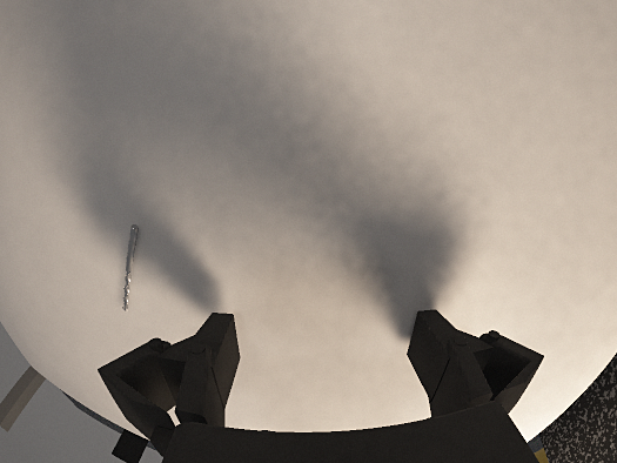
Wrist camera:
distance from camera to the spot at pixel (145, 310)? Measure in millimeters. 115 millimeters
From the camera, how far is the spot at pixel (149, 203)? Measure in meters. 0.088 meters
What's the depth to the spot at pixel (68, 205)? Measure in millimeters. 93 millimeters
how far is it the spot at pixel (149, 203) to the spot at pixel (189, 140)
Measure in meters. 0.031 meters
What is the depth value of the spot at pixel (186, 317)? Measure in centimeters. 11.2 centimeters
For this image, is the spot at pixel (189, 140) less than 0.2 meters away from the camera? Yes
